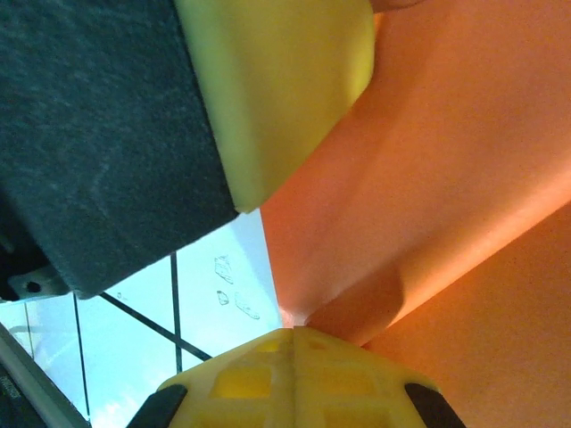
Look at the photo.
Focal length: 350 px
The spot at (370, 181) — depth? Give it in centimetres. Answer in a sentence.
That's 7.5 centimeters.
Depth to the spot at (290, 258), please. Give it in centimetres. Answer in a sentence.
Its depth is about 9.2 centimeters.
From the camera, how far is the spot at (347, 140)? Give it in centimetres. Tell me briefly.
About 7.7 centimeters from the camera.
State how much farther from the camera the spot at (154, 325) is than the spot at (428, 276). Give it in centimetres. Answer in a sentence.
The spot at (154, 325) is farther by 7.6 centimeters.
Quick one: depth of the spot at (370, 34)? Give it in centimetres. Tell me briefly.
Maybe 6.3 centimeters.
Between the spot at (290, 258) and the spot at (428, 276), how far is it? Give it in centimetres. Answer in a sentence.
I'd say 3.5 centimeters.
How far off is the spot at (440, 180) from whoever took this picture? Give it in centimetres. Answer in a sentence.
I'd say 6.6 centimeters.
